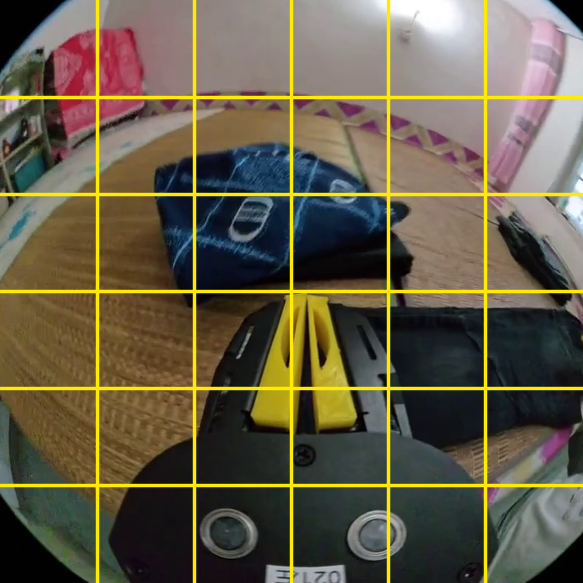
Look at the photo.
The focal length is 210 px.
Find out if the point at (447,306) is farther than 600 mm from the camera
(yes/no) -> No
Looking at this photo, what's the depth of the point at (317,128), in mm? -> 1026
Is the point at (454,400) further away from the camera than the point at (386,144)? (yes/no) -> No
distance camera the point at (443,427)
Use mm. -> 190
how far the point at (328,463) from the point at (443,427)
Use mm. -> 268
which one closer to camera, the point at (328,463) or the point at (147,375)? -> point at (328,463)
